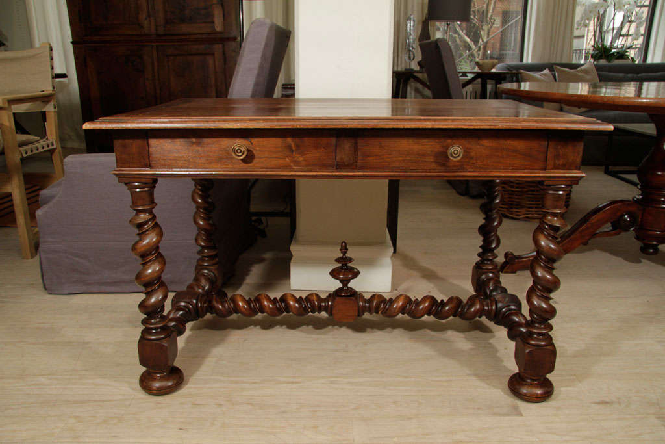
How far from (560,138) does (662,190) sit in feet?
3.46

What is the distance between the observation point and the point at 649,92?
1.54m

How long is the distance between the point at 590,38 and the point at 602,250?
13.1ft

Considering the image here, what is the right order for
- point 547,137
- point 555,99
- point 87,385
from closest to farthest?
point 547,137 < point 87,385 < point 555,99

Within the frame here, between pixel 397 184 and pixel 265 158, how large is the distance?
3.48 ft

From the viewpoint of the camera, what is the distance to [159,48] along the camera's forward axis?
3.45 m

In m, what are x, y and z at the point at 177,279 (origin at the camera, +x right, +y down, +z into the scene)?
(-0.57, 0.21, 1.76)

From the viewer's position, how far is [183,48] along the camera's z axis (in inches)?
134

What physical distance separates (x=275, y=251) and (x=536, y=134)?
137cm

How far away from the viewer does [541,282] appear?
3.77 ft

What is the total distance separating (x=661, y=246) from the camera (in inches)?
90.0

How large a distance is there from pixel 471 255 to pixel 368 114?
1.24m

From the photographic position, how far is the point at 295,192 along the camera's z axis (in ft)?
5.92

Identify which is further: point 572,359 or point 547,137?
point 572,359

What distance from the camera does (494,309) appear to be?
136cm

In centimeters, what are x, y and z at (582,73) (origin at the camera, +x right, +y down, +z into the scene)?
(218, -129, 417)

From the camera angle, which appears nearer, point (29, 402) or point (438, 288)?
point (29, 402)

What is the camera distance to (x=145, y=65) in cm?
351

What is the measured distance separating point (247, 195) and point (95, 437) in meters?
1.30

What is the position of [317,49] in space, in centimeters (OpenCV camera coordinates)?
(-5, -58, 162)

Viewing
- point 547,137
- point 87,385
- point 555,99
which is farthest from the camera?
point 555,99

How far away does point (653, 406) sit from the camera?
116cm
